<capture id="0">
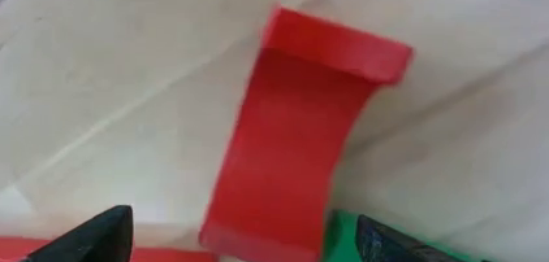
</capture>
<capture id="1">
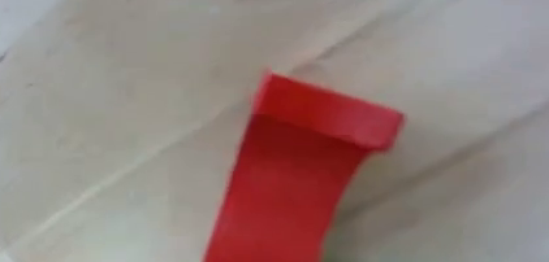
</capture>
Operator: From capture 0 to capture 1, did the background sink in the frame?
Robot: yes
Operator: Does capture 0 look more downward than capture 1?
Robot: yes
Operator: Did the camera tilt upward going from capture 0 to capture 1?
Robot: yes
